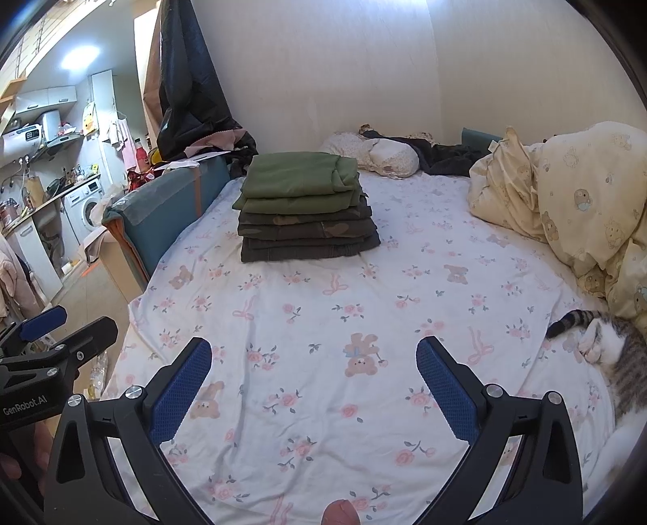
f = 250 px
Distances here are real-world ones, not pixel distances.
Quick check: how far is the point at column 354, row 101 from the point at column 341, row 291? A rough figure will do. That's roughly 55 inches.
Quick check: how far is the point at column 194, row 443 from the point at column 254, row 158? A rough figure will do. That's roughly 23 inches.
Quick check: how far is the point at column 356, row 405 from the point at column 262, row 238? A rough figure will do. That's roughly 15 inches.
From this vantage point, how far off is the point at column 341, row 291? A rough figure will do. About 17 inches.
